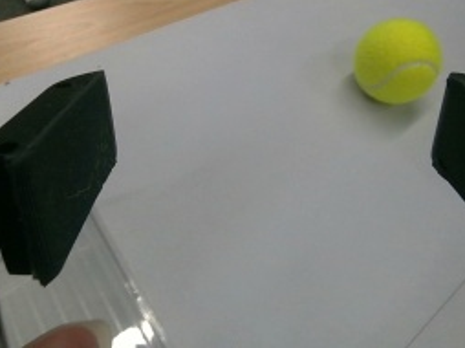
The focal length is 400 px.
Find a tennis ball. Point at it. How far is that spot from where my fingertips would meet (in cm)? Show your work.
Where the fingertips would meet: pixel (266, 110), depth ≈ 10.8 cm
Tennis ball: pixel (398, 54), depth ≈ 28.7 cm
Forward = object depth - fingertip depth = 28.7 - 10.8 = 17.9 cm
Right of the fingertips ≈ 10.3 cm
Down from the fingertips ≈ -4.9 cm
Total distance = √(forward² + right² + down²) = √(17.9² + 10.3² + (-4.9)²) = 21.2 cm
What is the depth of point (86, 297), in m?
0.21
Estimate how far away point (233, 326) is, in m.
0.21
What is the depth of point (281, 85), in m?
0.33
